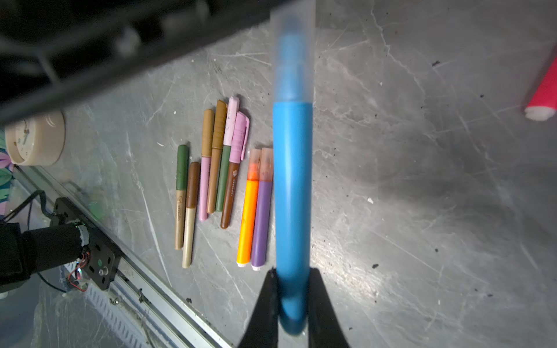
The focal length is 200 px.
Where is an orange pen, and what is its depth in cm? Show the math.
Location: (252, 186)
Edge pixels: (242, 266), (256, 149)
Size in the image = √((256 − 242)² + (266 − 149)²) = 118 px
Actual size ≈ 13.0 cm
Distance from the camera = focal length × actual size ÷ size in the image = 200 × 13.0 ÷ 118 = 22.0 cm
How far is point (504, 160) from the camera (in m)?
0.161
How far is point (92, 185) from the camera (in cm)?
35.6
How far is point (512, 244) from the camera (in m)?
0.159
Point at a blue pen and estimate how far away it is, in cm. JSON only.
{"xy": [292, 112], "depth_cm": 6.8}
